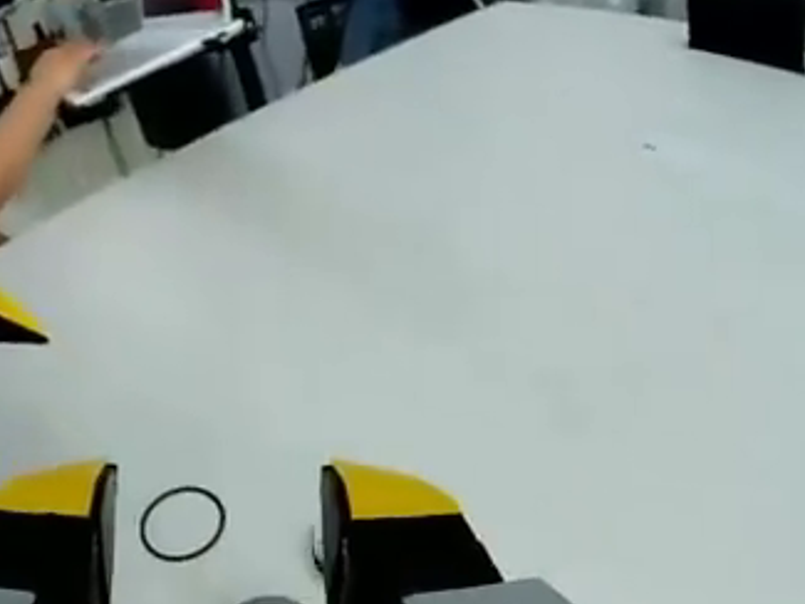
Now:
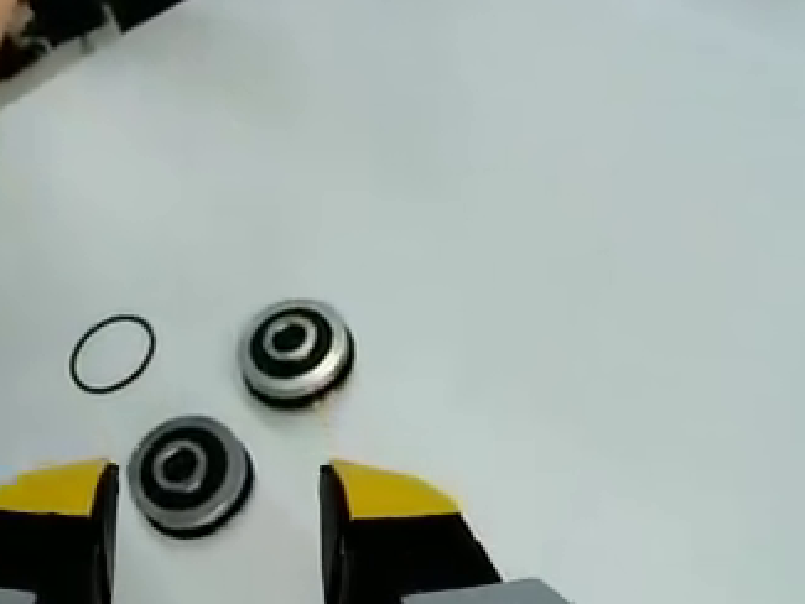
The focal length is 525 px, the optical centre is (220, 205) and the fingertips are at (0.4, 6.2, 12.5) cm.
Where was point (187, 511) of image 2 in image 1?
out of view
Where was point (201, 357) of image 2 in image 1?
[274, 537]
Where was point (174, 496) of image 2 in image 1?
out of view
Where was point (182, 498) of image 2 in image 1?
out of view
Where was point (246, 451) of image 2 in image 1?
out of view
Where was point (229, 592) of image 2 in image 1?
out of view
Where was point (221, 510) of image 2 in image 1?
out of view
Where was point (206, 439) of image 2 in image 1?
out of view
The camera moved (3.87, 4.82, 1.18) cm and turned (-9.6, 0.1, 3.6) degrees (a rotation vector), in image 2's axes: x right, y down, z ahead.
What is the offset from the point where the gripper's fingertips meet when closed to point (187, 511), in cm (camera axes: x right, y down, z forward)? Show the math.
Same point in image 1: out of view, so can't triangulate
Depth ≈ 14.7 cm
Right of the camera ≈ -1.1 cm
Down from the camera ≈ 9.8 cm
From the fingertips = (right, down, depth) - fingertips = (-1.1, 9.8, 14.7) - (0.4, 6.2, 12.5) = (-1.5, 3.6, 2.2) cm
Between the fingers? no
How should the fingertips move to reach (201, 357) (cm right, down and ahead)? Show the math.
Same point in image 1: (274, 537)
Lens distortion: too large to triangulate
Depth ≈ 21.5 cm
Right of the camera ≈ -0.8 cm
Down from the camera ≈ 6.4 cm
From the fingertips = (right, down, depth) - fingertips = (-0.8, 6.4, 21.5) - (0.4, 6.2, 12.5) = (-1.2, 0.2, 9.0) cm
Between the fingers? no
